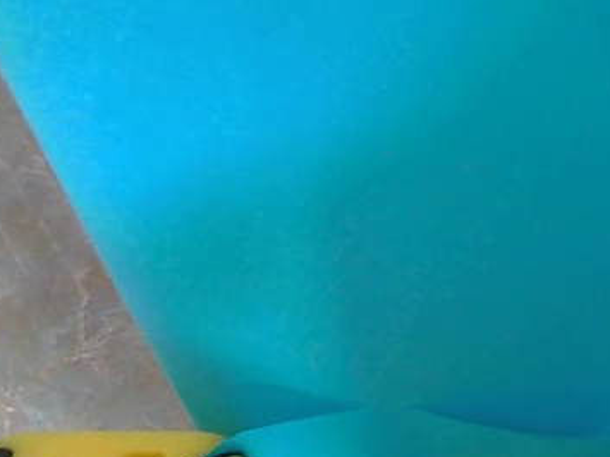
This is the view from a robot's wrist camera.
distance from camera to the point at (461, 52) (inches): 2
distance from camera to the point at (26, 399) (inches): 8
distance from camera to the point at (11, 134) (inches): 5
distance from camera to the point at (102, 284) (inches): 5
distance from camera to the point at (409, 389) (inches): 3
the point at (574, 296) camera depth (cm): 6
